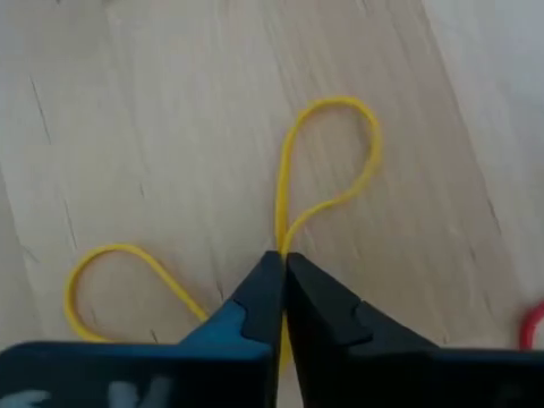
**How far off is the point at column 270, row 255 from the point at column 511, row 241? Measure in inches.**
2.3 in

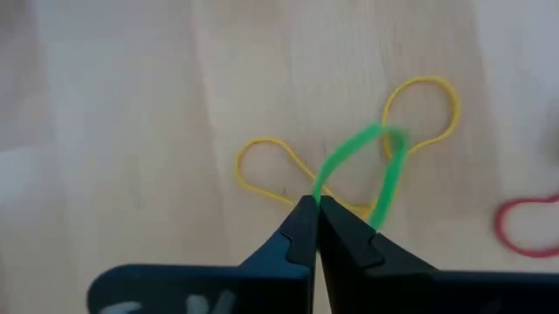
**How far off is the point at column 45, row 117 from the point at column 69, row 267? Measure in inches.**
3.4 in

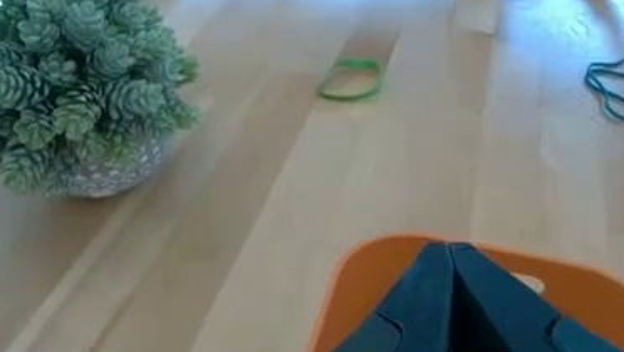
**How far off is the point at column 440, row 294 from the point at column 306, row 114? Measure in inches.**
14.8 in

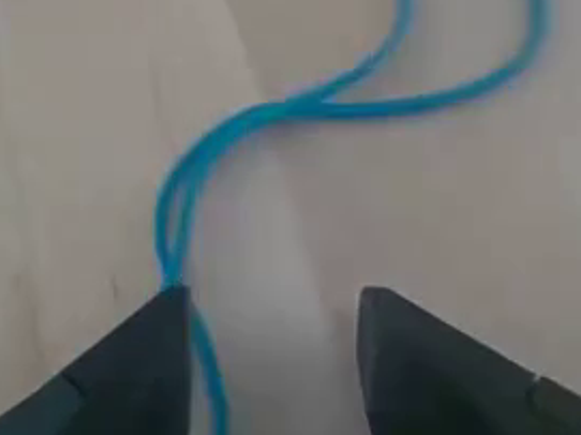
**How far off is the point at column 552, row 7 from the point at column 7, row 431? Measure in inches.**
4.9 in

